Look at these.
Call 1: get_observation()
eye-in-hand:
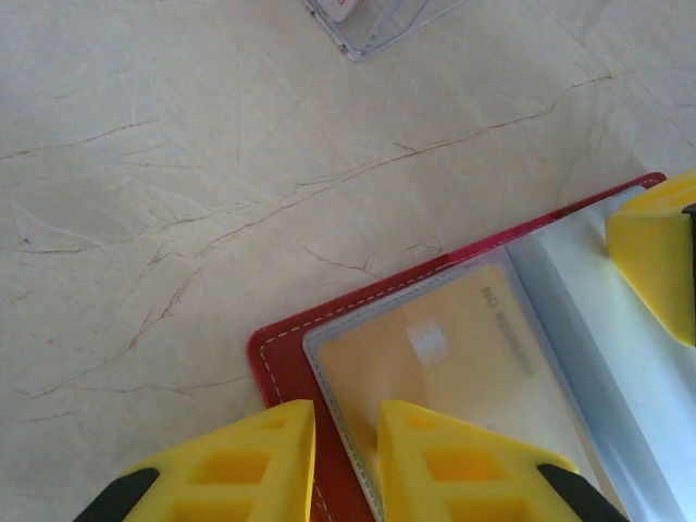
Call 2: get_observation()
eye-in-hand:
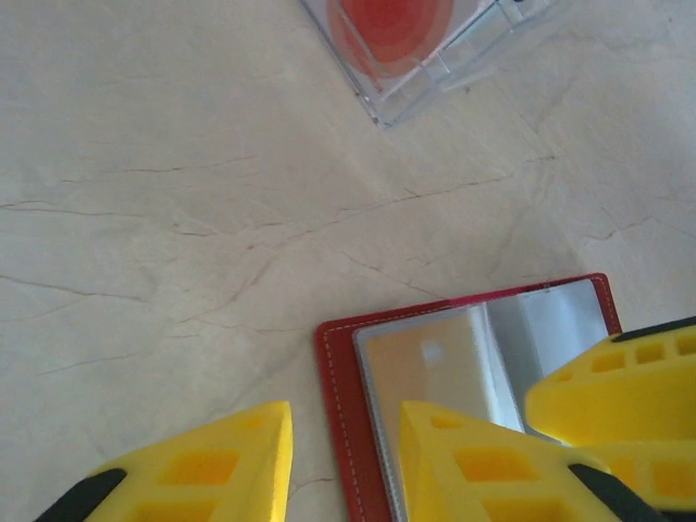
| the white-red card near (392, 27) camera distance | 6.3 in. |
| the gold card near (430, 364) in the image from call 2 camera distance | 6.5 in. |
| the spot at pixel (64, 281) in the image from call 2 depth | 4.8 in. |
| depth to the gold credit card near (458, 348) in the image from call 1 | 4.2 in. |
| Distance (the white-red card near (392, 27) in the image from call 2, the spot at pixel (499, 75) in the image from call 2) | 3.6 in. |
